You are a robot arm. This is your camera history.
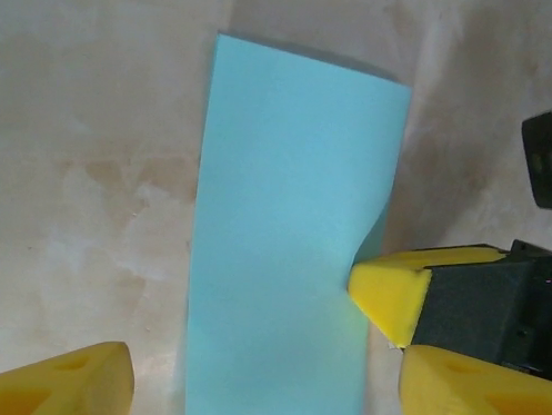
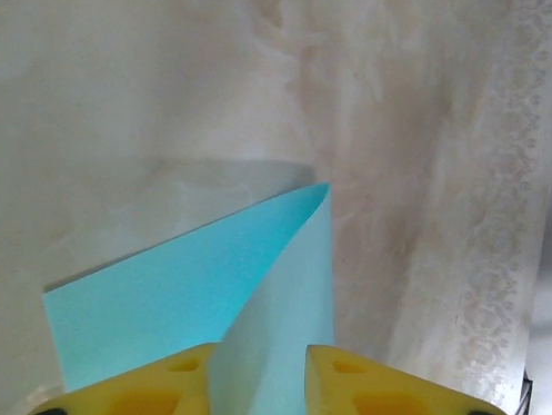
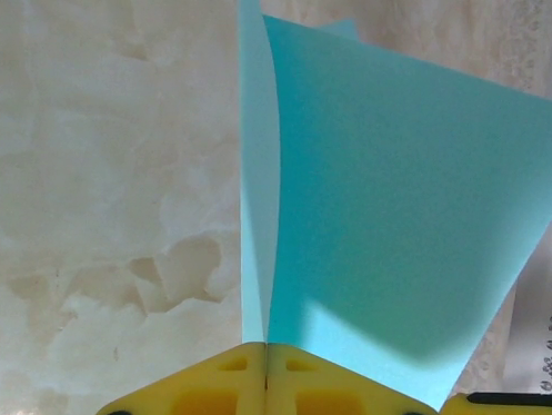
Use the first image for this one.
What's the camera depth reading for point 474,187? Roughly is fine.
26 centimeters
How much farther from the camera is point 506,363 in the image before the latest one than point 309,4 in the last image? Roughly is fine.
28 centimeters
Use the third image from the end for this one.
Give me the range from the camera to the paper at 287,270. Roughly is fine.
18 centimeters
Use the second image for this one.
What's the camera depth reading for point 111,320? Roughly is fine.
10 centimeters
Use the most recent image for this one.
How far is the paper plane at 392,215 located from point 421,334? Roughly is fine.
3 centimeters
